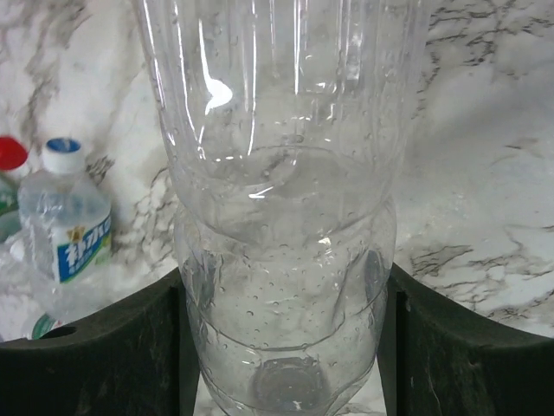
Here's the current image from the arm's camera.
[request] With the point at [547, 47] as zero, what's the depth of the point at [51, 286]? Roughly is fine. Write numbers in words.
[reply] Twenty-one centimetres.
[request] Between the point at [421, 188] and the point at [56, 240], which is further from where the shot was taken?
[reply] The point at [56, 240].
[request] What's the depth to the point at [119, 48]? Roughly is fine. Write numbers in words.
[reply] Thirty centimetres.
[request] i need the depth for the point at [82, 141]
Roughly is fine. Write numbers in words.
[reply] Thirty-seven centimetres.
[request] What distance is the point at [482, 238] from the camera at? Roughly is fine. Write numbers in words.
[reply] Twenty-one centimetres.
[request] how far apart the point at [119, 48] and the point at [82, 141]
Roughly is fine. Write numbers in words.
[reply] Eleven centimetres.
